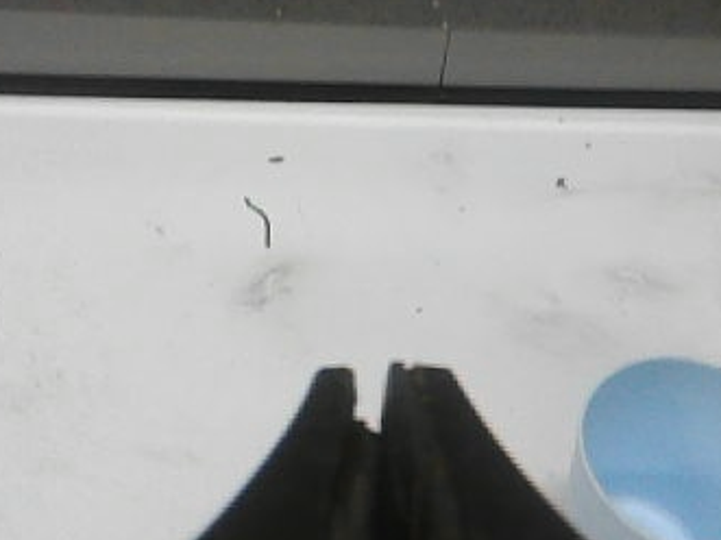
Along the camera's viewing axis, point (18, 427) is 43 centimeters out.
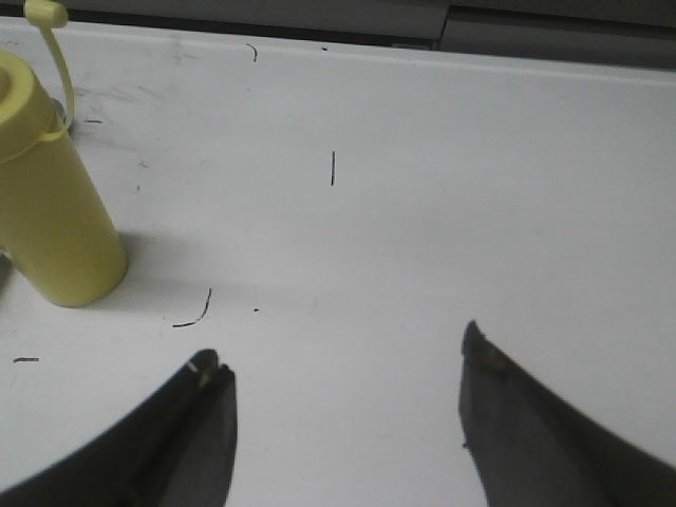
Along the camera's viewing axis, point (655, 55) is 54 centimeters out.
